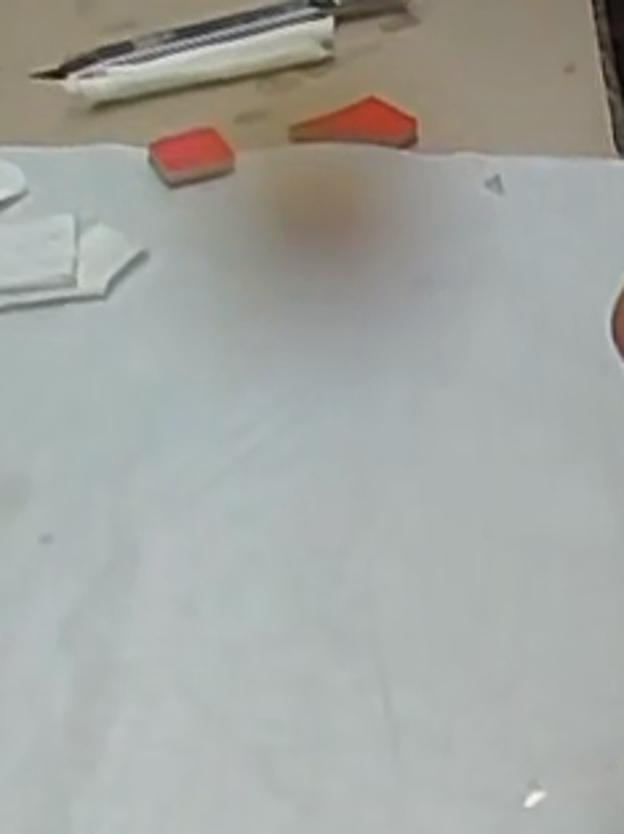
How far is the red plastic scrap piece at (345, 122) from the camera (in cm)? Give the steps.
Endpoints: (290, 127), (418, 134)
Physical size ≈ 3.9 cm
Size in the image = √((418 - 290)² + (134 - 127)²) = 128 px
Focal length ≈ 1530 px
Depth = focal length × physical size / size in the image = 1530 × 3.9 / 128 = 46.6 cm
